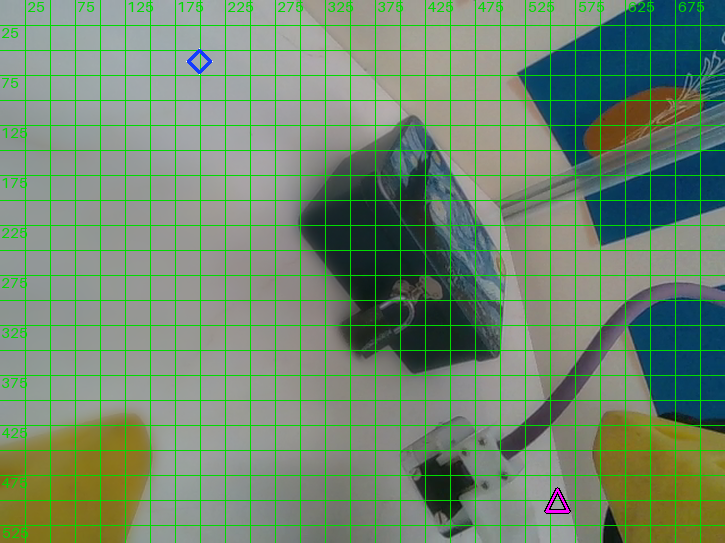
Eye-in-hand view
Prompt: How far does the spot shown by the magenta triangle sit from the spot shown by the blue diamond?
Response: It comes to 612 millimeters.

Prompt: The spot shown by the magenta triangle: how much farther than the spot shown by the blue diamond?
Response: Depth difference is 258 millimeters.

